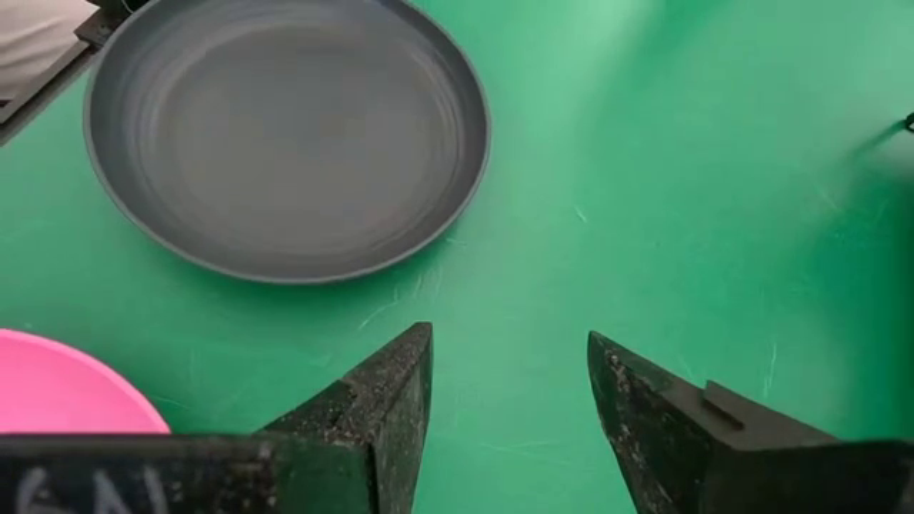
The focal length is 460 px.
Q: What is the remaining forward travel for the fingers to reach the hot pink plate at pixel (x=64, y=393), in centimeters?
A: 5.0 centimeters
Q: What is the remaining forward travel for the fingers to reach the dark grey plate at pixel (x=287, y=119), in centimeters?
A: 16.5 centimeters
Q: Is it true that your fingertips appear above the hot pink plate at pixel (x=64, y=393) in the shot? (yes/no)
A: yes
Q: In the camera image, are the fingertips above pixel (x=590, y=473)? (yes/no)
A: yes
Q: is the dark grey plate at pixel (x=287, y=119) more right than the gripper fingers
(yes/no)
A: no
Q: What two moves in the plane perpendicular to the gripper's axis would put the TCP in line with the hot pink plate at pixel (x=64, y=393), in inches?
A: left 6.4 inches, down 2.1 inches
